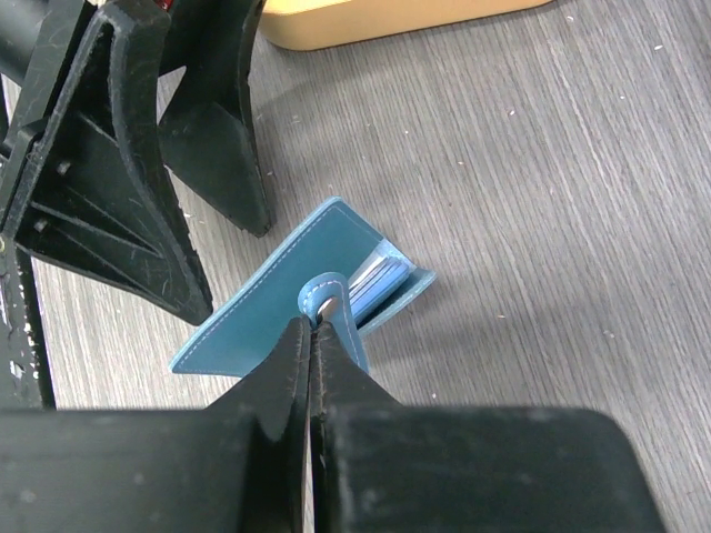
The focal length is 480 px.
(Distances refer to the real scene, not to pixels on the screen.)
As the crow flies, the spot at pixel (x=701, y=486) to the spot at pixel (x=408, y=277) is one hundred sixty-seven millimetres.
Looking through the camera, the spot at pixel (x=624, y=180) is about two hundred thirty-six millimetres away.
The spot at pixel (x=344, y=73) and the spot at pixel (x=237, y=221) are one hundred one millimetres apart.
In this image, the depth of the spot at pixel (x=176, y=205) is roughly one hundred seventy-four millimetres.
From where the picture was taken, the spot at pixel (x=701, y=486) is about two hundred eighteen millimetres away.
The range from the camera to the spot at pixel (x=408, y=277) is one hundred seventy-four millimetres.
